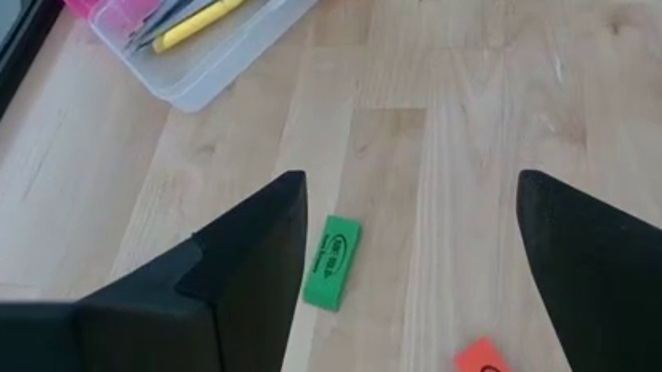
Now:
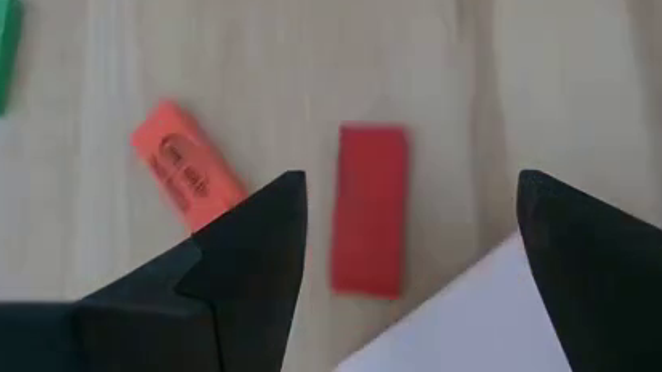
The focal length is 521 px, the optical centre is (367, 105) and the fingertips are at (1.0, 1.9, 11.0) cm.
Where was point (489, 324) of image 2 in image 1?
out of view
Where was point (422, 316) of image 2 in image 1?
out of view
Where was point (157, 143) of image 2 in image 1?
[478, 371]
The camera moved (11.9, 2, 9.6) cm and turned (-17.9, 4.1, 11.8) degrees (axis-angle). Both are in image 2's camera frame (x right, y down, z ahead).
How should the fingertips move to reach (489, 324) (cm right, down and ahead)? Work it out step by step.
Match in image 1: out of view, so can't triangulate
Estimated depth ≈ 13.0 cm
Right of the camera = (x − centre x) × depth / focal length = (489 − 367) × 13.0 / 521 = 3.0 cm
Down from the camera = (y − centre y) × depth / focal length = (324 − 105) × 13.0 / 521 = 5.5 cm
Offset = (right, down, depth) − fingertips = (3.0, 5.5, 13.0) − (1.0, 1.9, 11.0) = (2.0, 3.6, 2.0) cm
Is that point where the fingertips would close? no
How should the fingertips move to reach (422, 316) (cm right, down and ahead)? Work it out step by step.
Match in image 1: out of view, so can't triangulate
Estimated depth ≈ 13.6 cm
Right of the camera = (x − centre x) × depth / focal length = (422 − 367) × 13.6 / 521 = 1.4 cm
Down from the camera = (y − centre y) × depth / focal length = (316 − 105) × 13.6 / 521 = 5.5 cm
Offset = (right, down, depth) − fingertips = (1.4, 5.5, 13.6) − (1.0, 1.9, 11.0) = (0.4, 3.6, 2.6) cm
Is that point where the fingertips would close? no
